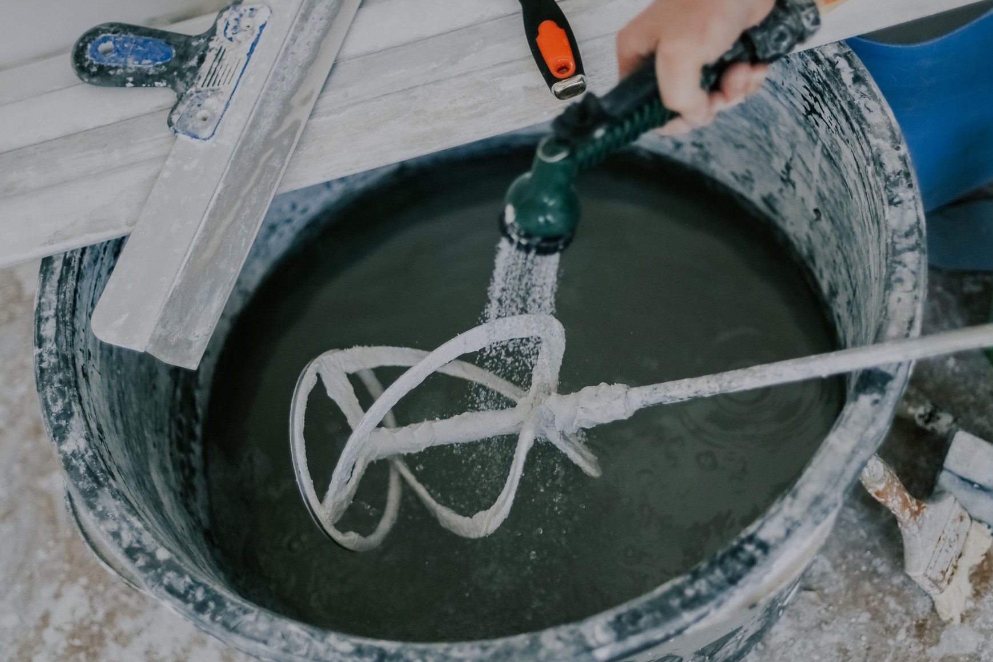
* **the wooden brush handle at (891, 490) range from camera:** 1130 millimetres
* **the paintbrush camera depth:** 1201 millimetres
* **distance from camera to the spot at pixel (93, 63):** 1029 millimetres
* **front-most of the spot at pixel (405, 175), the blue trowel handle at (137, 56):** the blue trowel handle at (137, 56)
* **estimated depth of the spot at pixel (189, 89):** 1015 millimetres
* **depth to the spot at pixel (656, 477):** 1196 millimetres
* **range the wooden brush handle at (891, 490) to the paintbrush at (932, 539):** 111 millimetres
